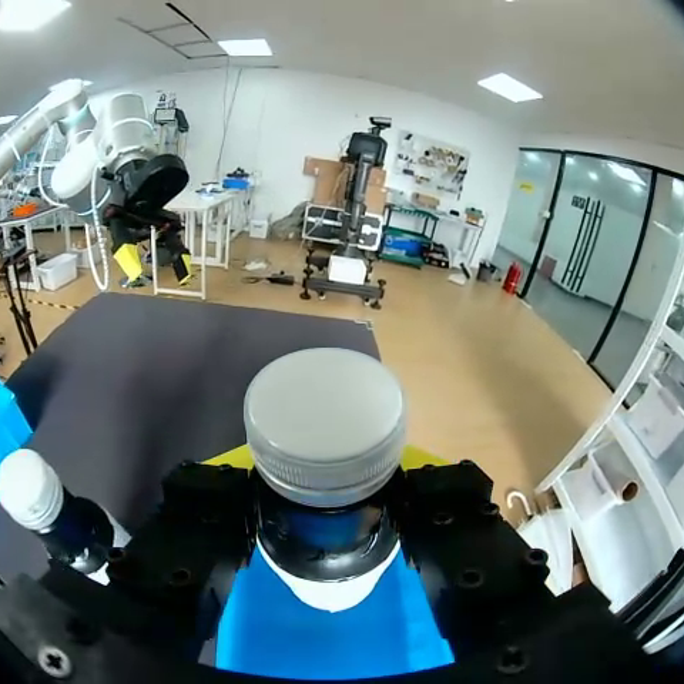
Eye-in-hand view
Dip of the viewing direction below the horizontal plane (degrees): 33
